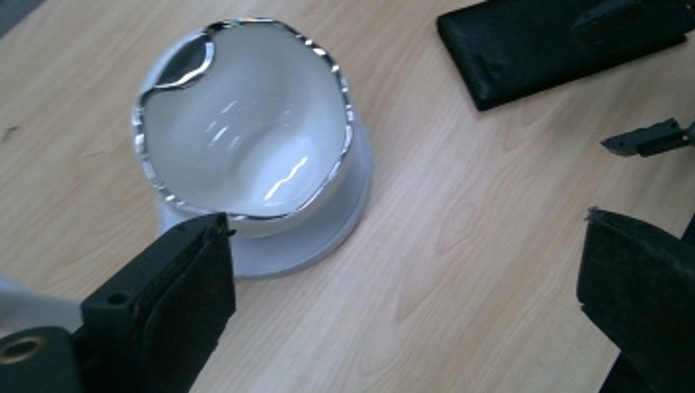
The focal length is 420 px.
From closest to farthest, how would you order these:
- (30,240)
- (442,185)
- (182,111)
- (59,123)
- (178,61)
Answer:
(178,61)
(182,111)
(442,185)
(30,240)
(59,123)

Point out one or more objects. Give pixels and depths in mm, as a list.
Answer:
- bowl (242, 131): 325 mm

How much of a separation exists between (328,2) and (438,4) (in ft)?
0.335

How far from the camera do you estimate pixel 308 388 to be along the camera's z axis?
27.7cm

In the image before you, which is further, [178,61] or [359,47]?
[359,47]

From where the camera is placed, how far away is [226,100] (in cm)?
29.5

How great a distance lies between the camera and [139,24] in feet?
1.359

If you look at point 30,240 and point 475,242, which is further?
point 30,240

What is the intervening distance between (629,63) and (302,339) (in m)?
0.339

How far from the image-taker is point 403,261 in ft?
0.988

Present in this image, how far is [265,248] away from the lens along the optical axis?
11.94 inches

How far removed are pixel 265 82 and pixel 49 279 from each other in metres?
0.225

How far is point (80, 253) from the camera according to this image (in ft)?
1.096

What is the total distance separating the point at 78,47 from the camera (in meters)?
0.412

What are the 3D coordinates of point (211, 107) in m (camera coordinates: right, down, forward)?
(-0.091, -0.059, 0.287)

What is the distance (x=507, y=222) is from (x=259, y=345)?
0.643 feet

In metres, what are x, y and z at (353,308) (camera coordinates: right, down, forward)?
(0.004, 0.078, 0.293)

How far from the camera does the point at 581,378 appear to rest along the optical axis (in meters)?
0.260
